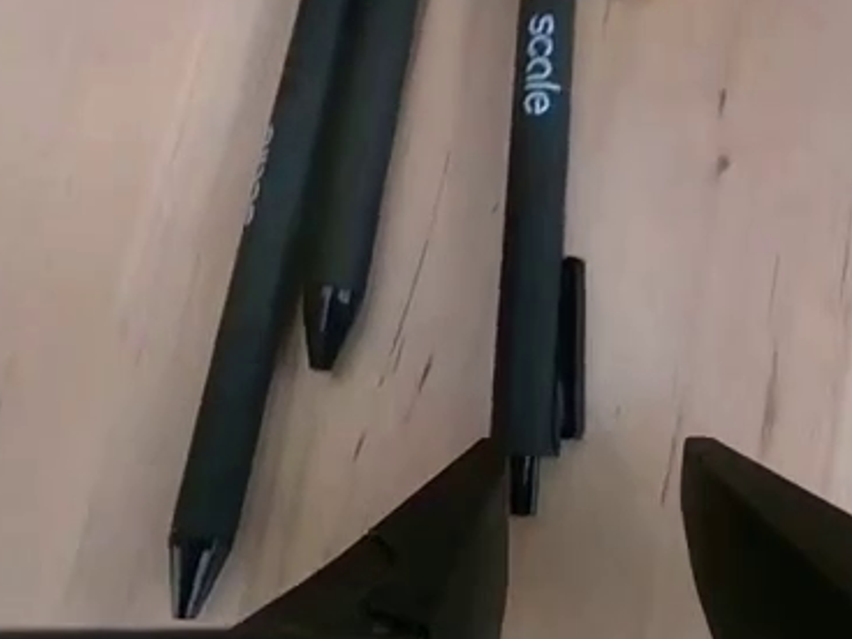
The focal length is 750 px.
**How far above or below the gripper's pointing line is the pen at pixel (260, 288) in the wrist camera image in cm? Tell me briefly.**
Shift 2.0 cm up to line up.

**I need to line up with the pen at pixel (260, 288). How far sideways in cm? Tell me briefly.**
Probably 5.6 cm left.

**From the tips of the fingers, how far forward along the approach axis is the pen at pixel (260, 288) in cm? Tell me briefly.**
2.3 cm along the approach axis.

